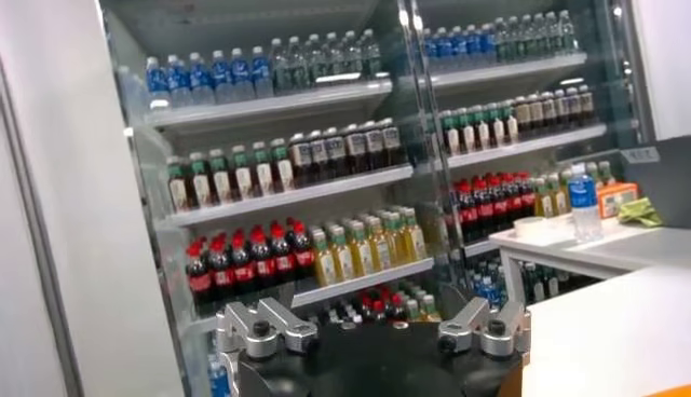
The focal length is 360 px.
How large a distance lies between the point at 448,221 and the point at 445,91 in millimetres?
606

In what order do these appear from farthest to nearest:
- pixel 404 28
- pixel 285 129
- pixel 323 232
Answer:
1. pixel 285 129
2. pixel 323 232
3. pixel 404 28

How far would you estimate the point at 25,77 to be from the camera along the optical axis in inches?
61.24

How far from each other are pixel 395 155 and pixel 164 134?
2.878ft

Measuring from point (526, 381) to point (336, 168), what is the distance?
989 millimetres

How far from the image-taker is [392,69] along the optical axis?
4.413 feet

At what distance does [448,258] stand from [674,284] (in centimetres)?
70.7

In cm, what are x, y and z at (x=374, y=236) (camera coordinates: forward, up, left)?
(133.0, -12.1, -10.5)

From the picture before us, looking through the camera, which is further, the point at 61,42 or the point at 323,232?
the point at 61,42

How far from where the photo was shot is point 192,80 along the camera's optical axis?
123.9 cm

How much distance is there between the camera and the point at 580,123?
1.608 m

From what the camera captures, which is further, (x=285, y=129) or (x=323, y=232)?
(x=285, y=129)

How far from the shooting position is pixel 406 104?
130.8 centimetres

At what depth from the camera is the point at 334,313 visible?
4.574 ft

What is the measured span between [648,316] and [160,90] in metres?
1.407

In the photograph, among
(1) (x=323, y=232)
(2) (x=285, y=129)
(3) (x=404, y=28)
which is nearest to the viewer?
(3) (x=404, y=28)

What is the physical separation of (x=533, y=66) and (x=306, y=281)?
4.284ft

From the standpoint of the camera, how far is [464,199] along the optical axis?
1.432 metres

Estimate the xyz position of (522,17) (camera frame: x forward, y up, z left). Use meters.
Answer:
(1.537, 0.811, -0.768)

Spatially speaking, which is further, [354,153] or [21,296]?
[21,296]

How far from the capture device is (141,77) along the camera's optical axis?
118.5 centimetres

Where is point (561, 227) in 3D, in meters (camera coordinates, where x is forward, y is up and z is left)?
(1.166, -0.075, -0.713)

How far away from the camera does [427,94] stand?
1.235m
